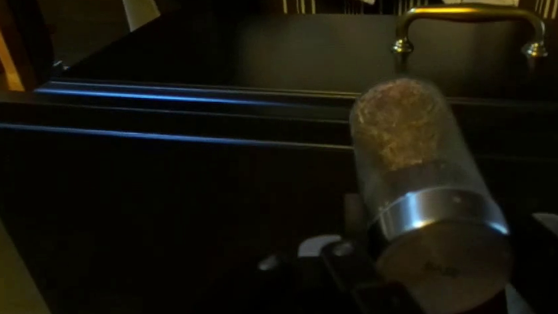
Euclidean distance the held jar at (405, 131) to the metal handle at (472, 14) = 22.0 cm
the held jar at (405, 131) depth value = 16.3 cm
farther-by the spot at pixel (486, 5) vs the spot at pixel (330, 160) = 5.4 cm
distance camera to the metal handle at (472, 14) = 33.9 cm
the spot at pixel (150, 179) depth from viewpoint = 33.3 cm
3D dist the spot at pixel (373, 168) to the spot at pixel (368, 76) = 18.3 cm
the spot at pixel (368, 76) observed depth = 33.0 cm
